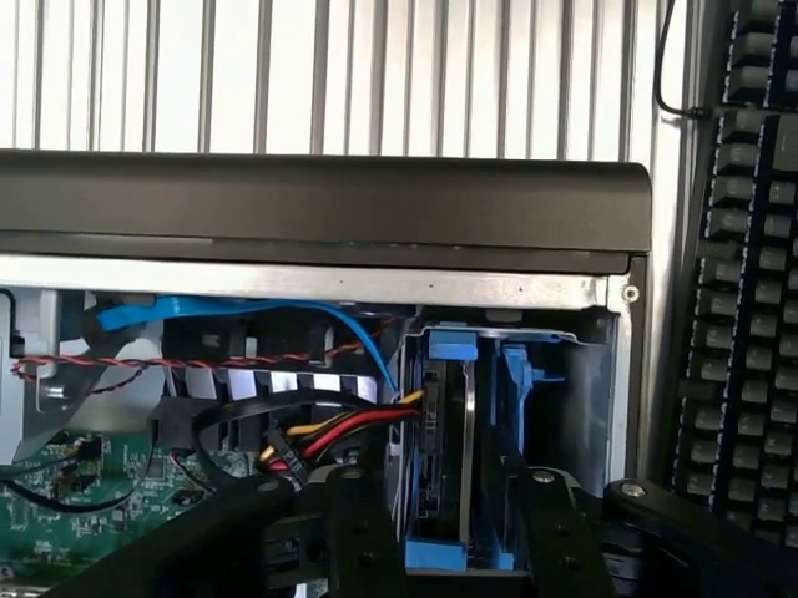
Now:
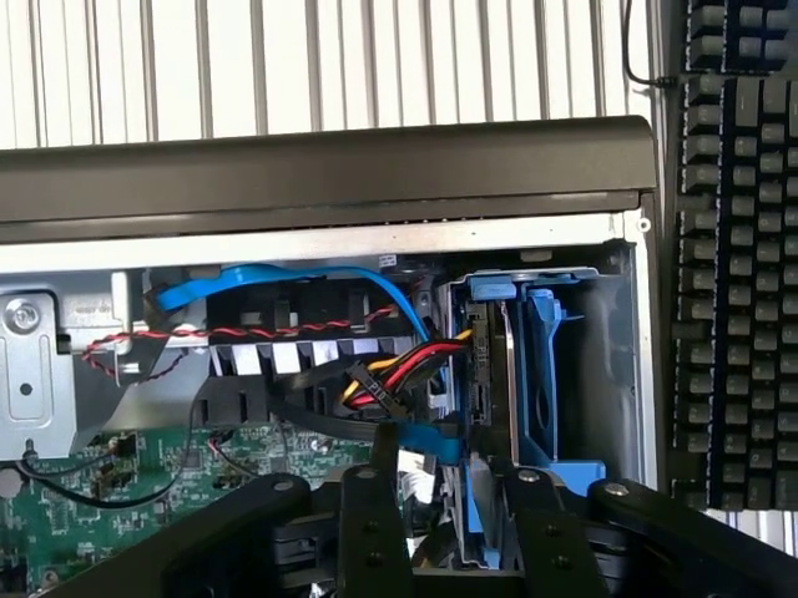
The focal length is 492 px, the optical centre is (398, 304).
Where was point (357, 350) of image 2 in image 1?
[317, 385]
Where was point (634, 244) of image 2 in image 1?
[617, 315]
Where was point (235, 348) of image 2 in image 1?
[188, 370]
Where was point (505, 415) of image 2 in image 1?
[456, 488]
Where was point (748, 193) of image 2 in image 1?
[780, 246]
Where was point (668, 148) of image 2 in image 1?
[695, 187]
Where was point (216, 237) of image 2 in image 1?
[148, 263]
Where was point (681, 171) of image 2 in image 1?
[706, 213]
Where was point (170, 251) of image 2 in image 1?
[99, 273]
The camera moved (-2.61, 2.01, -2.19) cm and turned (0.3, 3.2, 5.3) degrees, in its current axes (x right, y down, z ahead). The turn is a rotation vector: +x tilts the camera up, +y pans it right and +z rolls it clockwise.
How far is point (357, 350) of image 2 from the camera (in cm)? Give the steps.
Match in image 1: (317, 385)
Lens distortion: small
Without the rotation = (317, 385) rotated by (-0.3, -3.2, -5.3) degrees = (297, 397)
Parallax in x = 297 - 357 = -60 px
Pixels from centre = 297 - 398 = -101 px
Depth = (focal length · move right - pixels from centre · move ahead) / parallax = (492 · (-2.61) - (-101) · (-2.19)) / (-60) = (-1284.12 - 221.19) / (-60) = -1505.31 / (-60) = 25.1 cm
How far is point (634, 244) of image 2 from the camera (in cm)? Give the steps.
Match in image 1: (617, 315)
Lens distortion: small
Without the rotation = (617, 315) rotated by (-0.3, -3.2, -5.3) degrees = (585, 299)
Parallax in y = 299 - 244 = 55 px
Pixels from centre = 299 - 304 = -5 px
Depth = (focal length · move down - pixels from centre · move ahead) / parallax = (492 · 2.01 - (-5) · (-2.19)) / 55 = (988.92 - 10.95) / 55 = 977.97 / 55 = 17.8 cm
